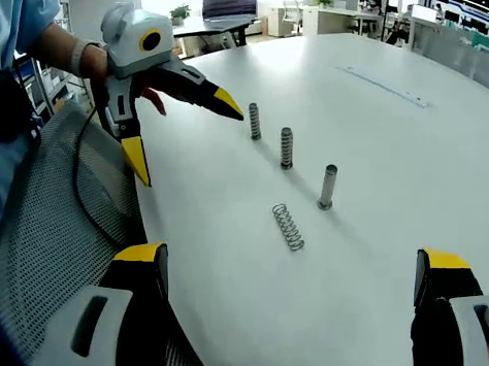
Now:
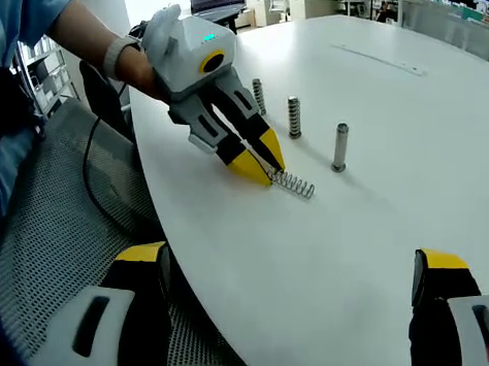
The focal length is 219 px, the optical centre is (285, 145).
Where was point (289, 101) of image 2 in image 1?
[283, 130]
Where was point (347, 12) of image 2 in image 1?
[359, 29]
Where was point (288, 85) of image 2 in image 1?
[287, 107]
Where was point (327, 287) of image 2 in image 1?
[297, 322]
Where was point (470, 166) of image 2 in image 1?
[462, 211]
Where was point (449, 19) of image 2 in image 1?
[459, 44]
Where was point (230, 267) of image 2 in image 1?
[208, 292]
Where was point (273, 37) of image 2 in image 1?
[280, 54]
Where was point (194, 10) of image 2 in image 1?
[205, 15]
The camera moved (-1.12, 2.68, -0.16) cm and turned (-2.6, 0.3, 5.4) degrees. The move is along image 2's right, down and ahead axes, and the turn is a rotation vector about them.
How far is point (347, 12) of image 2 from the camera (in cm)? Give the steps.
Match in image 1: (359, 29)
Lens distortion: too large to triangulate
Depth ≈ 312.9 cm
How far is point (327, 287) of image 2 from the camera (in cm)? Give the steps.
Match in image 1: (297, 322)
Lens distortion: too large to triangulate
Depth ≈ 15.0 cm
